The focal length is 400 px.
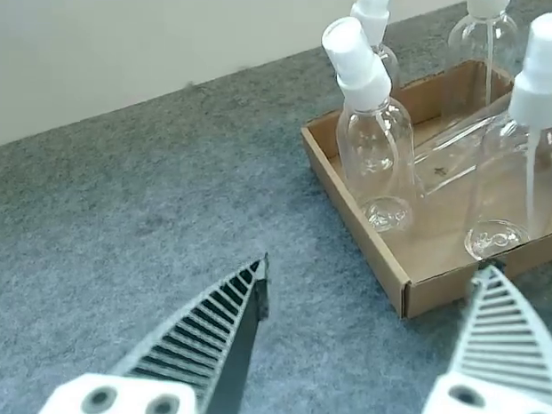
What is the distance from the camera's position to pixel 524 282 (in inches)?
8.95

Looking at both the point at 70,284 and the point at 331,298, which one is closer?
the point at 331,298

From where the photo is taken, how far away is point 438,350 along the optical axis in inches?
8.43

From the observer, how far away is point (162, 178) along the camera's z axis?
36.0cm

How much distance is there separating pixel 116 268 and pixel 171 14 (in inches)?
10.26

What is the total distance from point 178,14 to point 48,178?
0.681 feet

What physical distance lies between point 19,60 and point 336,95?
0.32m

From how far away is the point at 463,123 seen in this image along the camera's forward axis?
304mm

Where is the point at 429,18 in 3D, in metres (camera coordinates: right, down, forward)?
(0.169, -0.207, 0.441)

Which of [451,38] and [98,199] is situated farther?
[98,199]

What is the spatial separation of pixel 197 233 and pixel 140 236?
0.05 metres

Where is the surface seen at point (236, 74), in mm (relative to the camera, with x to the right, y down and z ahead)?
(-44, -150, 455)

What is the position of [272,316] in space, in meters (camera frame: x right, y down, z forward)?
(-0.002, 0.068, 0.248)

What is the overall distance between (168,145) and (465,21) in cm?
27.1

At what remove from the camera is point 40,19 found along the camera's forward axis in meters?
0.39

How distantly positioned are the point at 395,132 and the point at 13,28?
384 millimetres

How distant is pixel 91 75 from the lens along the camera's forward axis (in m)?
0.43

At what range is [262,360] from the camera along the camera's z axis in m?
0.23

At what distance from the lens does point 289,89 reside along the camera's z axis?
411mm

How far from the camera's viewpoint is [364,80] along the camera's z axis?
0.19 meters

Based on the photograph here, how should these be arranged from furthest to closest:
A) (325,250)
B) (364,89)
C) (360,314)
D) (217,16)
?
(217,16) > (325,250) > (360,314) > (364,89)

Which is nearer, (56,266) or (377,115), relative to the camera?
(377,115)

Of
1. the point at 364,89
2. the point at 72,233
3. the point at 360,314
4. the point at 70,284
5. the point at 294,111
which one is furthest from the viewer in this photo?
the point at 294,111
